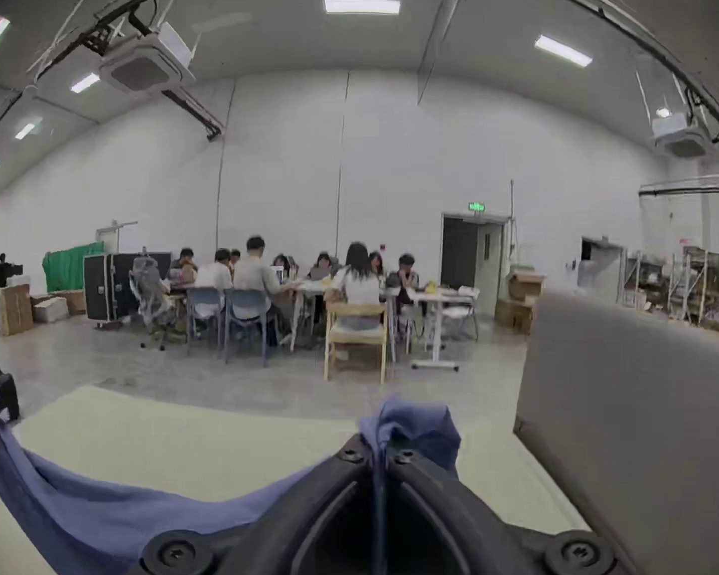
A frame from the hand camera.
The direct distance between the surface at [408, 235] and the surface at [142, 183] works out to 648 cm.
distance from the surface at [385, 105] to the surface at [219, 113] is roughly 370 cm
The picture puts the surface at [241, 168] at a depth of 547 cm.
